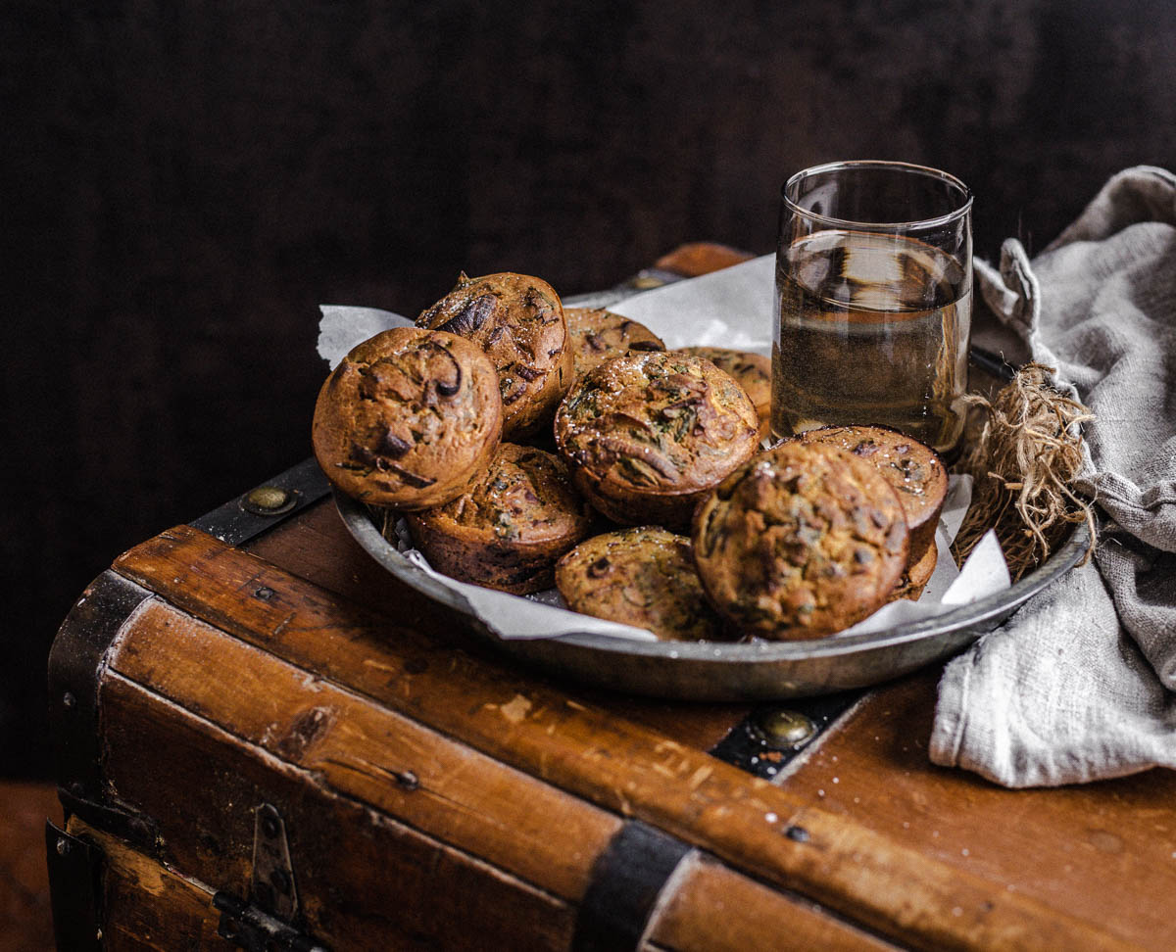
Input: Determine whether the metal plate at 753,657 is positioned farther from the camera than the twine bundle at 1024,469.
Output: No
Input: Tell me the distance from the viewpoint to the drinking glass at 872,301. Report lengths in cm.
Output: Roughly 68.4 cm from the viewpoint.
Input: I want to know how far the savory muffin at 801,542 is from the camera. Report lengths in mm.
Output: Roughly 564 mm.
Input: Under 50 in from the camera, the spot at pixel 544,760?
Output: Yes
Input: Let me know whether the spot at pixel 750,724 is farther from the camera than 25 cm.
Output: Yes
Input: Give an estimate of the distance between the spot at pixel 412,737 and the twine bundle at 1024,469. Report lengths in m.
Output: The distance is about 0.251 m.
